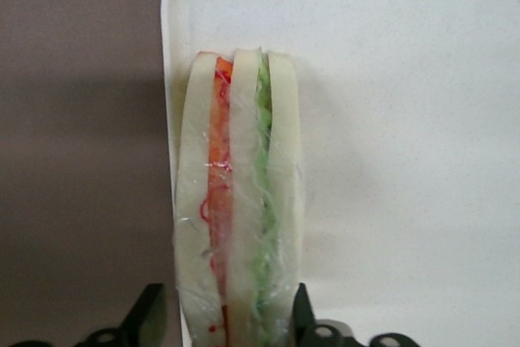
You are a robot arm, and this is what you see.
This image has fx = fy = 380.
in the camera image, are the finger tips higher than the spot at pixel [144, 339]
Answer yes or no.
Yes.
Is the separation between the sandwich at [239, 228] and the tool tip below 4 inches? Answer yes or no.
Yes.
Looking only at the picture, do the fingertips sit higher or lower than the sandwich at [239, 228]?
Lower.
